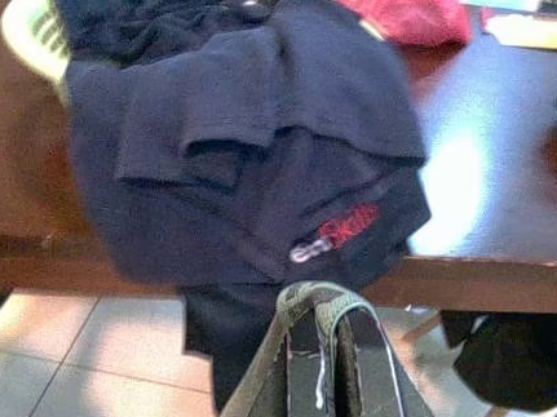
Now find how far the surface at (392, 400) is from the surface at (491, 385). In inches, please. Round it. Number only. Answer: 28
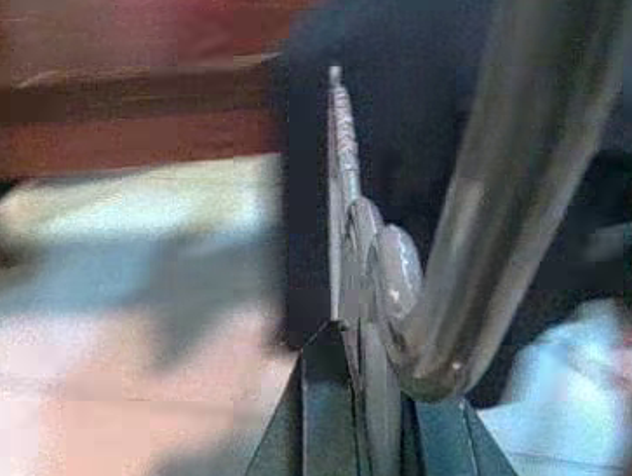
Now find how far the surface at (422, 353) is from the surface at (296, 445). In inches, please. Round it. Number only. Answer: 1
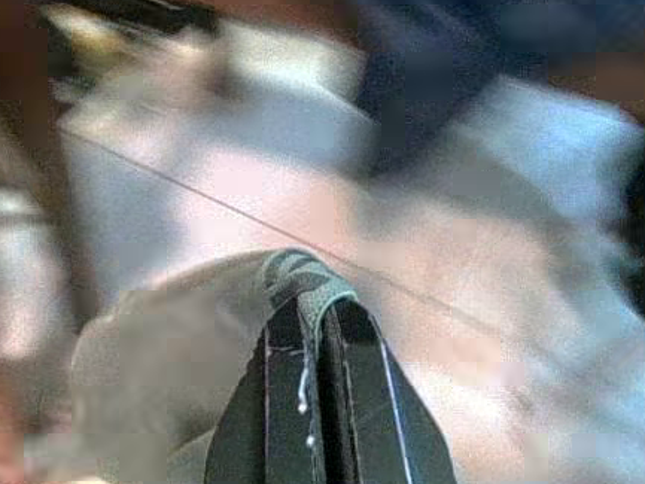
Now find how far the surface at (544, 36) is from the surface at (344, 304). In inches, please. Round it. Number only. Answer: 10
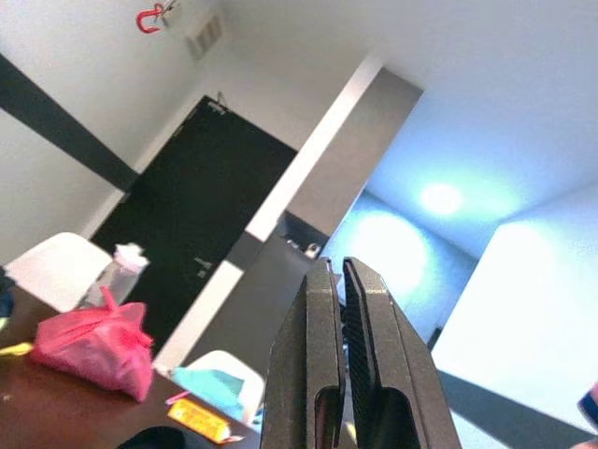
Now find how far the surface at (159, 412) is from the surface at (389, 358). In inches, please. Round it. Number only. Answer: 30
